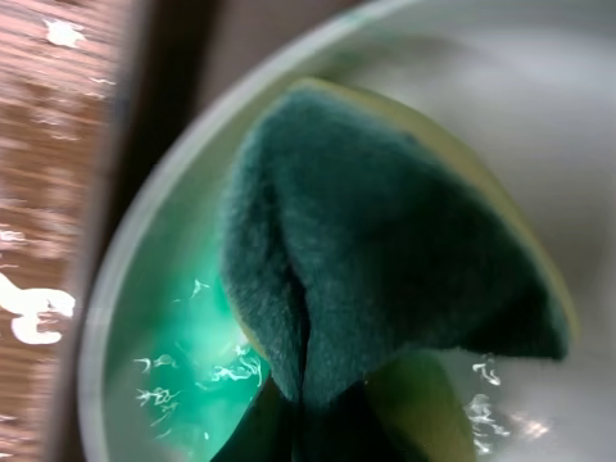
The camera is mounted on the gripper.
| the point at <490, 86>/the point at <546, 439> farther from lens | The point at <546, 439> |
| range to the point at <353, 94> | 90 mm |
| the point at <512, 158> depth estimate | 96 mm |
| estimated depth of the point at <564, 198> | 98 mm |
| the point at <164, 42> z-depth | 88 mm |
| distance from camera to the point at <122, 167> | 94 mm |
